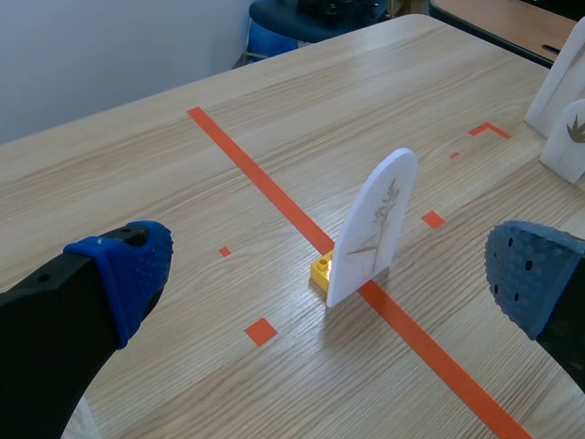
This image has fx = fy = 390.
camera depth of the spot at pixel (99, 23): 118.1 cm
distance from the spot at pixel (232, 241) to the yellow brick at (321, 269): 9.8 cm
3D distance between the spot at pixel (576, 42) and the tall narrow card at (575, 69): 3.0 cm
distance from camera to the spot at pixel (173, 135): 49.8 cm
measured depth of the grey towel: grey towel not found
